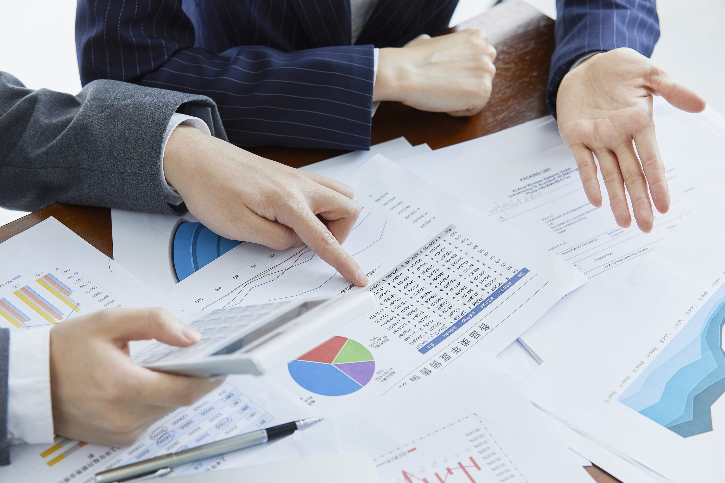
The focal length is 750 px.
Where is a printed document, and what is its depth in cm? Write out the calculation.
Pixel: (410, 288)
Edges: (181, 308), (573, 268)
Span in the image = sqrt((573 - 181)^2 + (308 - 268)^2) = 394 px
True span: about 29.3 cm
Depth = focal length * true span / span in the image = 750 * 29.3 / 394 = 55.8 cm
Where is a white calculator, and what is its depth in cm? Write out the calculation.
Pixel: (255, 335)
Edges: (136, 361), (375, 305)
Span in the image = sqrt((375 - 136)^2 + (361 - 305)^2) = 245 px
True span: about 13.2 cm
Depth = focal length * true span / span in the image = 750 * 13.2 / 245 = 40.4 cm
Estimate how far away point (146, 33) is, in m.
0.656
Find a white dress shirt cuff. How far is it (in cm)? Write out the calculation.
Pixel: (30, 387)
Edges: (29, 442), (30, 329)
Span in the image = sqrt((30 - 29)^2 + (442 - 329)^2) = 113 px
True span: about 6.7 cm
Depth = focal length * true span / span in the image = 750 * 6.7 / 113 = 44.5 cm
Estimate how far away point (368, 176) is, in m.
0.645
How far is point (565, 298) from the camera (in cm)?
56.3
